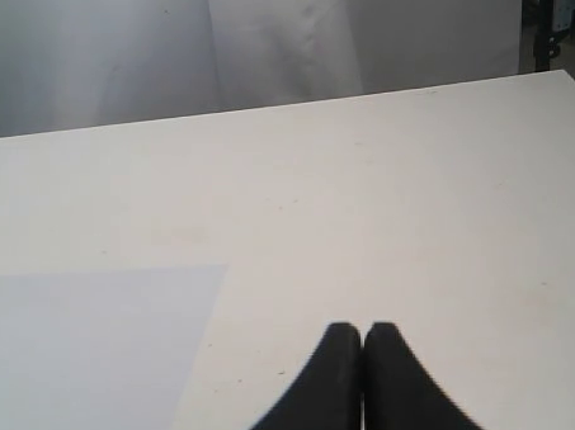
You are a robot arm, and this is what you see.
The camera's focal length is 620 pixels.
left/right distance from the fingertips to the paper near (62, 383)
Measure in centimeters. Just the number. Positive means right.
-16.5
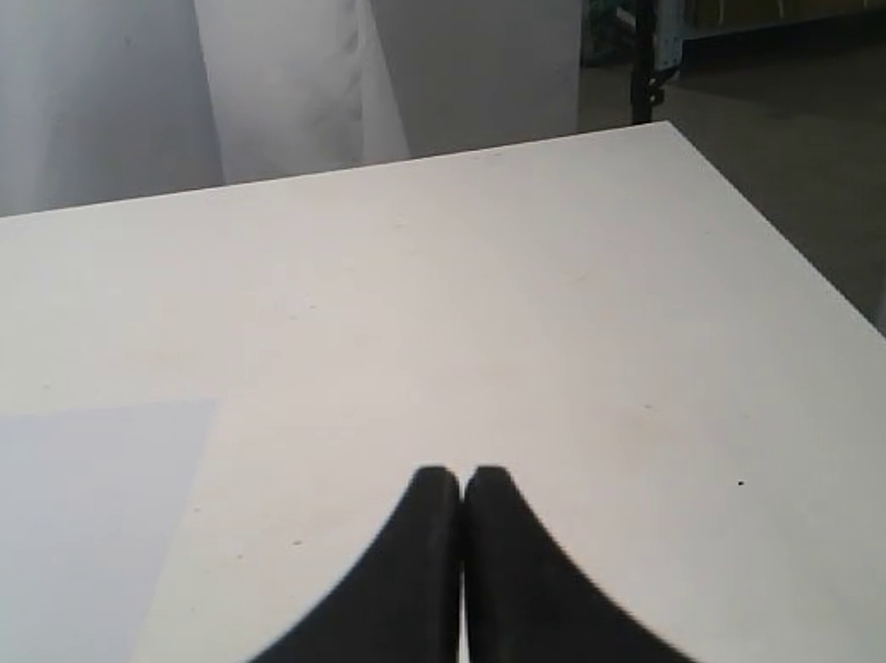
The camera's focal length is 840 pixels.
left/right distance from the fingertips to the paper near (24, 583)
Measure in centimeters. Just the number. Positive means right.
-17.0
